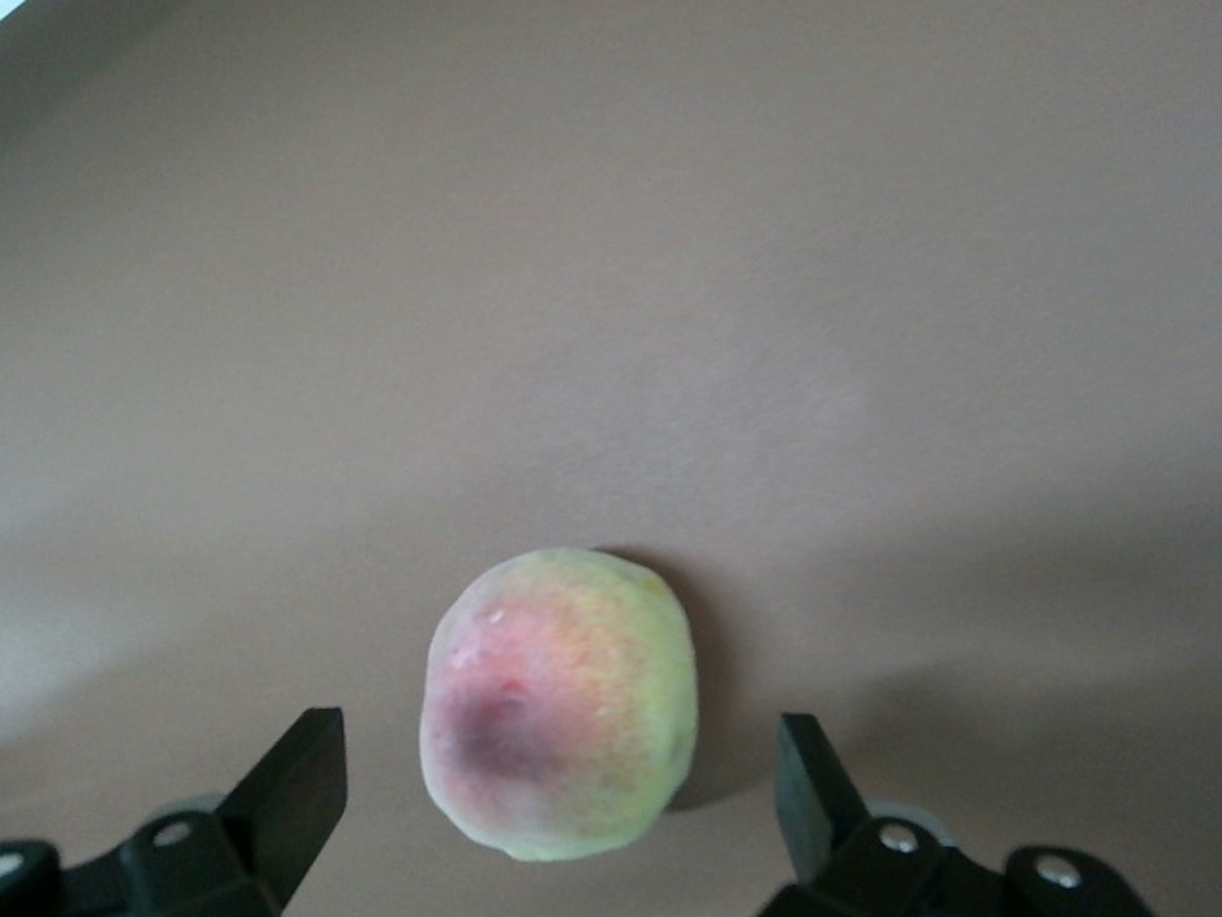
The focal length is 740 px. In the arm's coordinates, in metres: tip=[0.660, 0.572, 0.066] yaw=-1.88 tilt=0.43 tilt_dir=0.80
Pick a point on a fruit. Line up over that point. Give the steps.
Fruit: pixel (558, 721)
Where the gripper would land: (568, 729)
Gap right in the image ≈ -0.003 m
Gap up in the image ≈ 0.001 m
Image right, in the arm's axes = (cos(yaw), sin(yaw)) = (cos(-1.88), sin(-1.88)) = (-0.304, -0.953)
Image up, in the arm's axes = (-sin(yaw), cos(yaw)) = (0.953, -0.304)
Move = gap right × image right + gap up × image up = -0.003 × (-0.304, -0.953) + 0.001 × (0.953, -0.304) = (0.002, 0.003) m
Target = tip + move = (0.660, 0.572) + (0.002, 0.003) = (0.662, 0.575) m
Distance to move = √(0.002² + 0.003²) = 0.004 m
Lined up already (within 0.02 m)? 0.004 < 0.02, so yes
